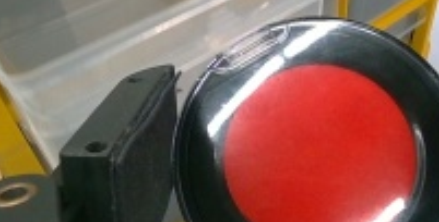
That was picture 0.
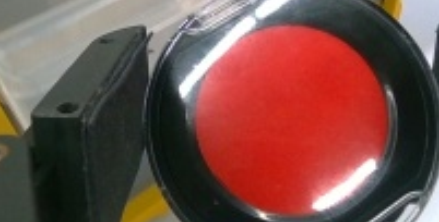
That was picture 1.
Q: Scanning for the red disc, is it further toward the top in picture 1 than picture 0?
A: yes
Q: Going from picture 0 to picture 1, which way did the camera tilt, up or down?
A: down
